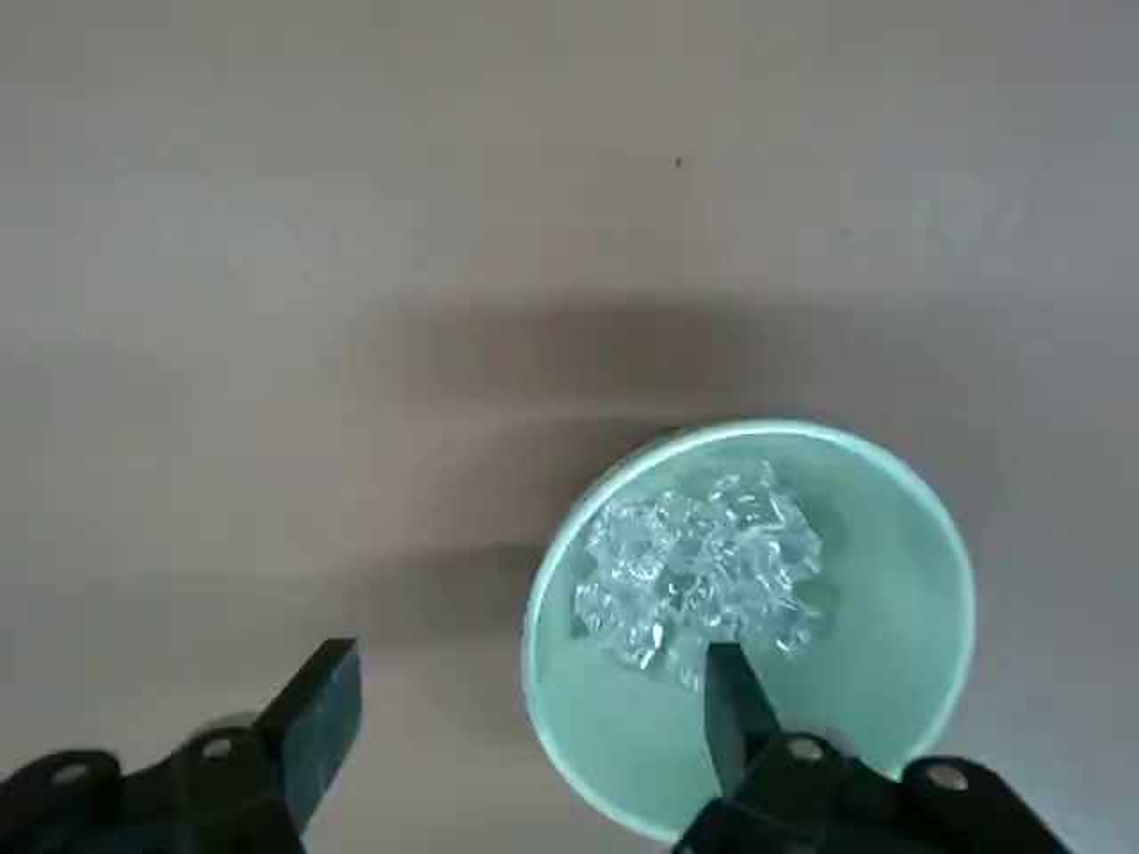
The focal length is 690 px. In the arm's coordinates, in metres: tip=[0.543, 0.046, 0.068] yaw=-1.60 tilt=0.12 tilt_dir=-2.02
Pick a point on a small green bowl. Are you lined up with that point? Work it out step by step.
Small green bowl: at (890, 605)
Going straight down, the gripper lands at: (534, 642)
Gap right in the picture ≈ 0.106 m
Gap up in the picture ≈ -0.009 m, ignoring height (the point only appears above the landing spot because of the viewpoint)
Picture right, in the arm's axes = (cos(yaw), sin(yaw)) = (cos(-1.60), sin(-1.60)) = (-0.029, -1.000)
Picture up, in the arm's axes = (-sin(yaw), cos(yaw)) = (1.000, -0.029)
Move = gap right · picture right + gap up · picture up = 0.106 · (-0.029, -1.000) + (-0.009) · (1.000, -0.029) = (-0.012, -0.106) m
Goal = tip + move = (0.543, 0.046) + (-0.012, -0.106) = (0.531, -0.060) m
Distance to move = √((-0.012)² + (-0.106)²) = 0.107 m
Lined up (within 0.02 m)? 0.107 ≥ 0.02, so no
